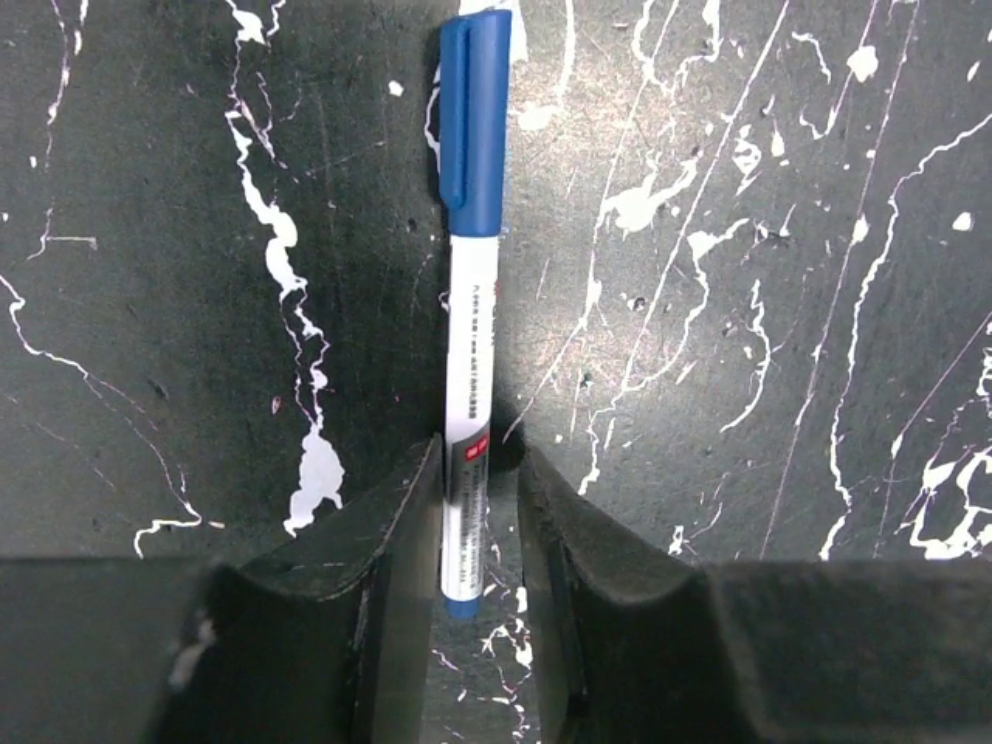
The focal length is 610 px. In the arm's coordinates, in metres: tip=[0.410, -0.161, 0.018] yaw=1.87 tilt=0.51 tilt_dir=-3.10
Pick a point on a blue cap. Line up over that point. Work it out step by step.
Blue cap: pixel (473, 39)
Spot straight below the gripper: (477, 453)
Offset right in the image ≈ -0.001 m
Offset up in the image ≈ 0.088 m
Image right, in the arm's axes = (cos(yaw), sin(yaw)) = (cos(1.87), sin(1.87)) = (-0.295, 0.956)
Image up, in the arm's axes = (-sin(yaw), cos(yaw)) = (-0.956, -0.295)
Move = offset right · image right + offset up · image up = -0.001 · (-0.295, 0.956) + 0.088 · (-0.956, -0.295) = (-0.084, -0.027) m
Target = tip + move = (0.410, -0.161) + (-0.084, -0.027) = (0.326, -0.188) m
Length of the move = √((-0.084)² + (-0.027)²) = 0.088 m
Lined up before moving (within 0.02 m)? 0.088 ≥ 0.02, so no
